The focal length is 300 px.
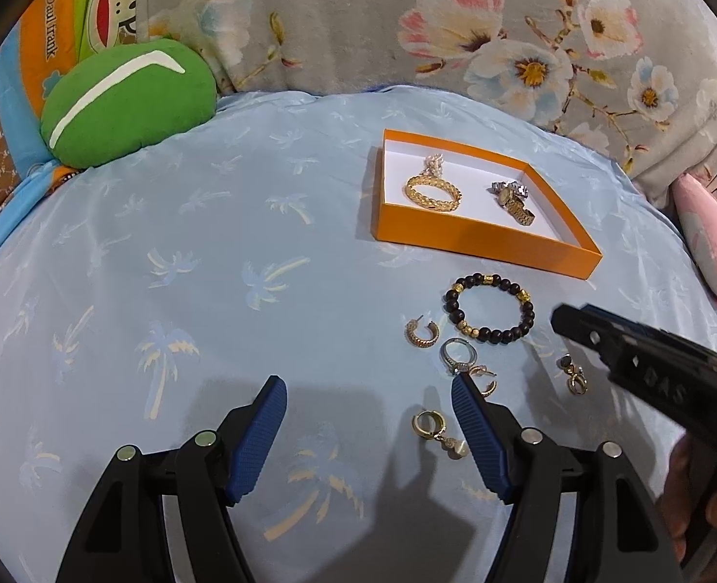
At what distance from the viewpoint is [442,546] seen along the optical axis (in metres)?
0.09

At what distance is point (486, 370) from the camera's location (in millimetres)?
149

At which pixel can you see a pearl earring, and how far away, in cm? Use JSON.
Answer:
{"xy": [438, 432], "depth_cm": 12.4}

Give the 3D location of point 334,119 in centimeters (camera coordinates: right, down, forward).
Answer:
(-3.7, -25.9, 39.6)

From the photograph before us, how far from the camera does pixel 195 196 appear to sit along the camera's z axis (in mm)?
247

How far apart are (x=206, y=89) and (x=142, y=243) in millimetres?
416

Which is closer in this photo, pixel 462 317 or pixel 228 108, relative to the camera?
pixel 462 317

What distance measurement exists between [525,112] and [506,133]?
135 millimetres

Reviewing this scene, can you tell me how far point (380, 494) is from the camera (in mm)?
104

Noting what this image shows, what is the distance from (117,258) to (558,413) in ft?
1.07

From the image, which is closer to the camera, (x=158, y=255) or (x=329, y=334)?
(x=329, y=334)

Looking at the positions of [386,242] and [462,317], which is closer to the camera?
[462,317]

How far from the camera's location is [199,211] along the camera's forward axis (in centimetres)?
22.9

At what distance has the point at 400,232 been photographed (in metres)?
0.21

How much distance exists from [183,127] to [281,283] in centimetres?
43.0

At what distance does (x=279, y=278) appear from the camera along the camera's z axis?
184 mm

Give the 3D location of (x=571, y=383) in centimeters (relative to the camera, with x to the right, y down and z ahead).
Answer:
(13.4, 5.7, 14.6)

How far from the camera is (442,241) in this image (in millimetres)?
215
